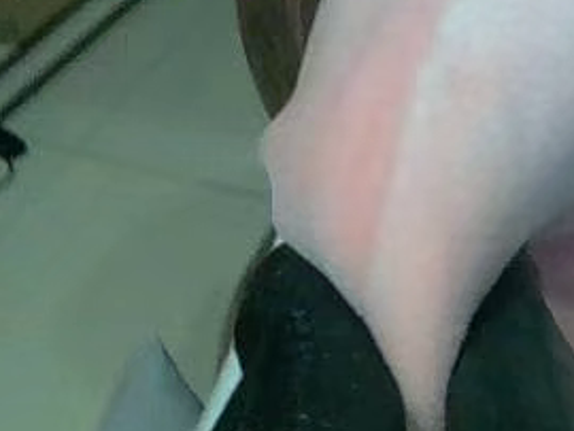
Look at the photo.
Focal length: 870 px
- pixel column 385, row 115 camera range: 7.8 cm
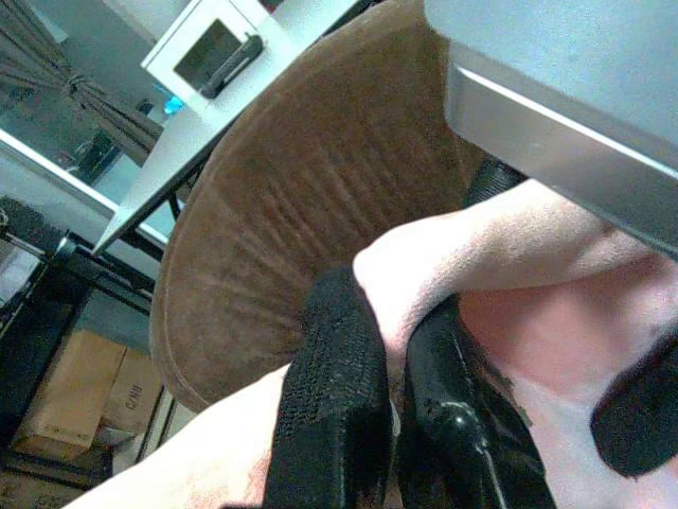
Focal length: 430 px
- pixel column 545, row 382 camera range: 11.6 cm
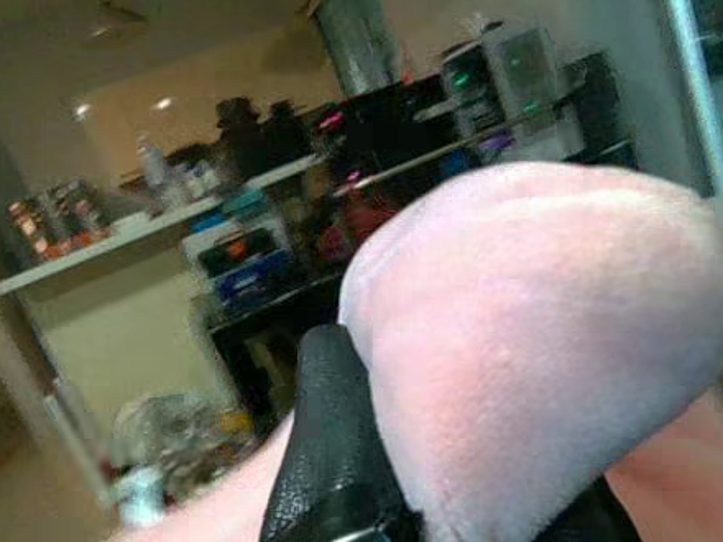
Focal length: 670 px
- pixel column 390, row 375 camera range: 6.4 cm
